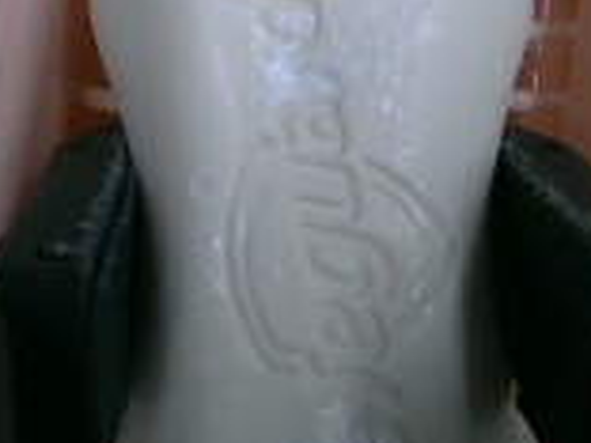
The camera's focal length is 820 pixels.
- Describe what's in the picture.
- A close-up of a white soap bar with raised or stamped lettering sits between two black gripper fingers, with pinkish and orange-brown surfaces behind it.
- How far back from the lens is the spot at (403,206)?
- 7.4 cm
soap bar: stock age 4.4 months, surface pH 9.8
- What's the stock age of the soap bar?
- The soap bar's stock age is 4.4 months.
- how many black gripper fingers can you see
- two
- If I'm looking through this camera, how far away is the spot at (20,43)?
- 9.6 cm
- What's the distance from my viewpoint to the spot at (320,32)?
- 7.2 cm
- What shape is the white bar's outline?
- It's a curved shape that narrows at the middle, like an hourglass.
